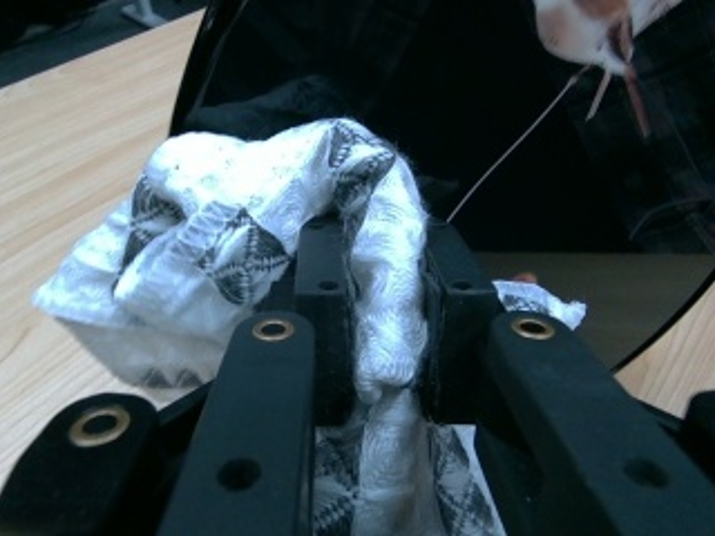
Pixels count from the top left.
What depth does the camera see the spot at pixel 698,311 at?
About 9.9 in.

What depth does the camera see the spot at pixel 387,508 at?
About 3.2 in.

What depth does the camera see the spot at pixel 403,467 at?
About 3.2 in.

What depth does the camera see the spot at pixel 144,21 at?
About 72.5 in.

What depth does the camera see the spot at pixel 510,465 at?
About 2.8 in.

What depth does the camera see the spot at pixel 374,362 at?
About 3.3 in.

What's the depth to the spot at pixel 360,483?
About 3.2 in.

How much is the distance from the spot at pixel 403,467 to the spot at pixel 387,508?
About 0.3 in.

